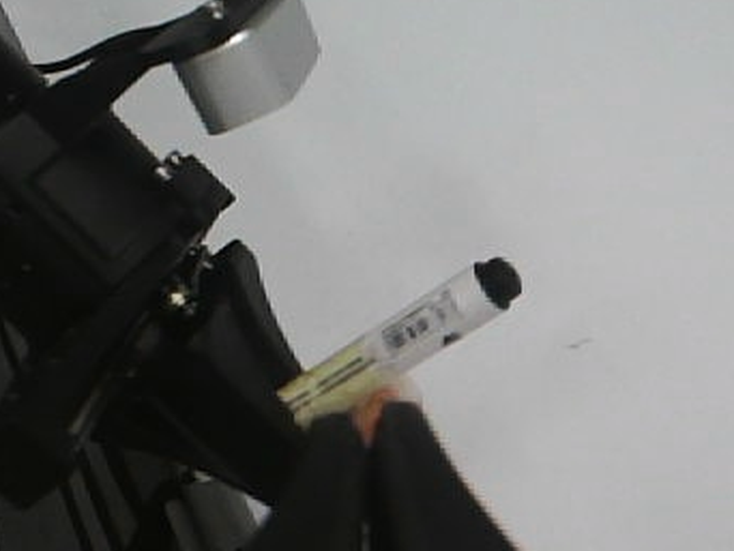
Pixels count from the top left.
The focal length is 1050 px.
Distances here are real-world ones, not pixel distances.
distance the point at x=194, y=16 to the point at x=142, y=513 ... 15.9 inches
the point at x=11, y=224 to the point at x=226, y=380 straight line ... 2.8 inches
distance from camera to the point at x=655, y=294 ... 16.7 inches
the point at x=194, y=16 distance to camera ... 10.4 inches
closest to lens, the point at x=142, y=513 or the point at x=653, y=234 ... the point at x=653, y=234
